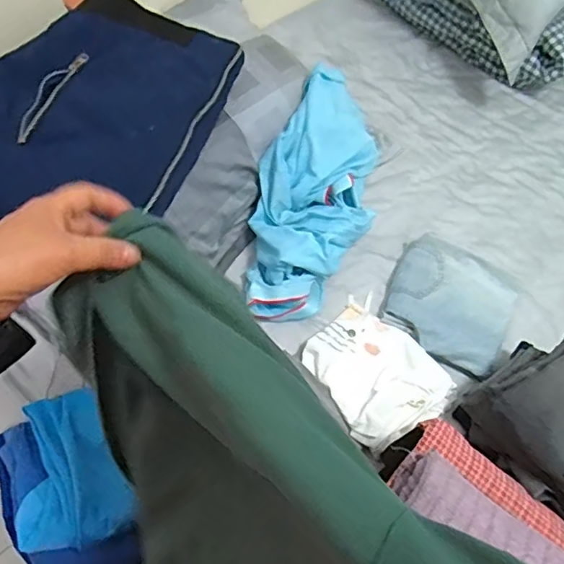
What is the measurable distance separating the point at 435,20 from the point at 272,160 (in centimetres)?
62.3

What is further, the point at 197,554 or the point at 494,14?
the point at 494,14

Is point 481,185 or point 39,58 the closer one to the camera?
point 39,58

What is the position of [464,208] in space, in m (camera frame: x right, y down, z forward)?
(0.330, -0.133, 1.000)

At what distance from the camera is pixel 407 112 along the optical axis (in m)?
1.116

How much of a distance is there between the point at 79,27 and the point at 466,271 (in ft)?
2.200

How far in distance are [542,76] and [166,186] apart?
0.850 metres

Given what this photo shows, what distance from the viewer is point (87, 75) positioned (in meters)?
0.730

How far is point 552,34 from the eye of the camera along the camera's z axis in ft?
3.549

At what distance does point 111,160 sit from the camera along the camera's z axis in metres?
0.668

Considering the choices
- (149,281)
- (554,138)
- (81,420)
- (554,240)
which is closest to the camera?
(149,281)

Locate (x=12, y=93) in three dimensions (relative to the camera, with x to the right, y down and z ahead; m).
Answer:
(-0.337, -0.236, 0.692)

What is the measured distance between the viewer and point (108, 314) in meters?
0.400

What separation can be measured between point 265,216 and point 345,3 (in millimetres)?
674

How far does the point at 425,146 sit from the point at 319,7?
1.469 feet

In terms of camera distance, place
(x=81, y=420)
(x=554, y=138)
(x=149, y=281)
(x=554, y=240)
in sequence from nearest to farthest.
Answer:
(x=149, y=281)
(x=81, y=420)
(x=554, y=240)
(x=554, y=138)

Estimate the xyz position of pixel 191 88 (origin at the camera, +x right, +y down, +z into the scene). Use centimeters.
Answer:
(-12.2, -26.1, 74.5)

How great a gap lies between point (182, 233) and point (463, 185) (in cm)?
54.1

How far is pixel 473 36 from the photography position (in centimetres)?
117.3

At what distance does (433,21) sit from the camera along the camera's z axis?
1234 millimetres

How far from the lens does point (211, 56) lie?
781mm

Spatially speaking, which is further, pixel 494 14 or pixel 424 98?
pixel 424 98

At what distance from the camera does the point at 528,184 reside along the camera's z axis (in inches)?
41.17
